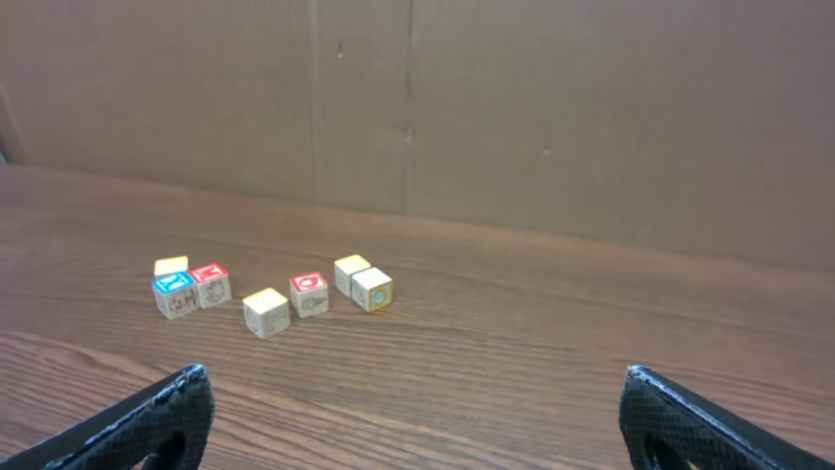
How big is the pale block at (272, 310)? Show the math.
Actual size ≈ 4.3 cm
Edges: (245, 321), (288, 304)
Apparent size = √((288 - 245)² + (321 - 304)²) = 46 px
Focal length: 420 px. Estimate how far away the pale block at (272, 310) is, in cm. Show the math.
Depth = focal length × actual size / apparent size = 420 × 4.3 / 46 = 39.3 cm
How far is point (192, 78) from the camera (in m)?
0.667
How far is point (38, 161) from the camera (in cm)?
84.0
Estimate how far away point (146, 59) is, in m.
0.677
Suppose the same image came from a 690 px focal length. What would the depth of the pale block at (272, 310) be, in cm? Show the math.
Depth = focal length × actual size / apparent size = 690 × 4.3 / 46 = 64.5 cm
